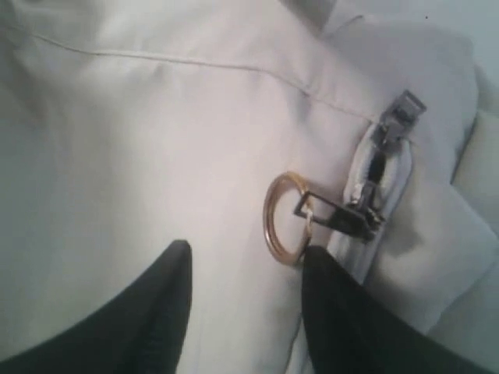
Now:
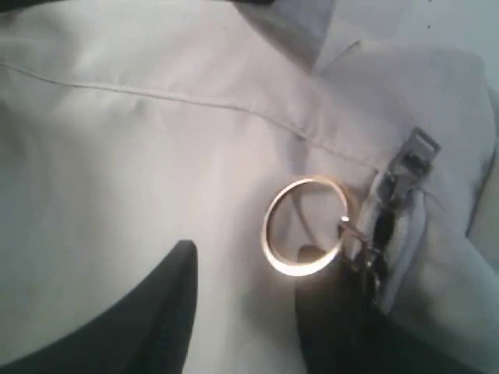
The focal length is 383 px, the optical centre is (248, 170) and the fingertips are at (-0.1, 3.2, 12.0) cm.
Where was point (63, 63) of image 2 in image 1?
[86, 32]
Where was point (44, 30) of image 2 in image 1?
[69, 1]
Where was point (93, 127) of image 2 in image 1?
[112, 92]
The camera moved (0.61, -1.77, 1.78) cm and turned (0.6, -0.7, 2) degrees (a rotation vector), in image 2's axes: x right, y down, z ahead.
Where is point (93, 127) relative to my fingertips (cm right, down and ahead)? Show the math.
Same point in image 1: (112, 92)
Lens distortion: small
Corrected for the turn = (112, 92) rotated by (-0.6, 0.7, -2) degrees = (115, 101)
Disparity in y = 101 − 127 = -26 px
Pixels from centre = 101 − 170 = -69 px
Depth = (focal length × move down − pixels from centre × move ahead) ÷ disparity = (383 × (-1.77) − (-69) × 1.78) ÷ (-26) = (-677.91 − (-122.82)) ÷ (-26) = -555.09 ÷ (-26) = 21.3 cm
Right of the camera = (x − centre x) × depth ÷ focal length = (93 − 248) × 21.3 ÷ 383 = -8.6 cm
Down from the camera = (y − centre y) × depth ÷ focal length = (127 − 170) × 21.3 ÷ 383 = -2.4 cm
Offset = (right, down, depth) − fingertips = (-8.6, -2.4, 21.3) − (-0.1, 3.2, 12.0) = (-8.5, -5.6, 9.3) cm
Between the fingers? no
